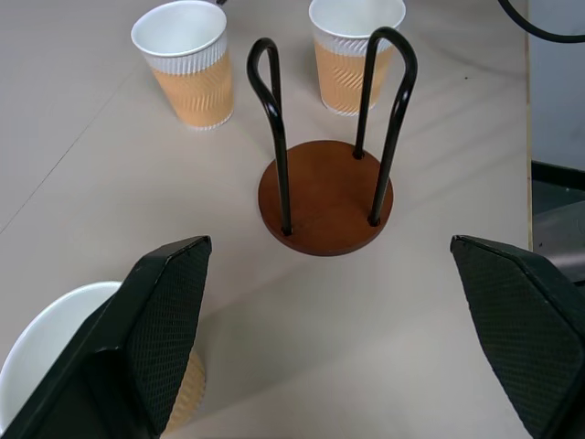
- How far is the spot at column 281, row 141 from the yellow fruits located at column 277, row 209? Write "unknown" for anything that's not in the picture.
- unknown
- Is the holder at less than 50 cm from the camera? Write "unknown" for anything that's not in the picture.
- yes
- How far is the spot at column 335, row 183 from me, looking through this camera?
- It's 28.4 cm away.
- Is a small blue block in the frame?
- no
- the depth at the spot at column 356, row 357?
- Looks like 22.8 cm.
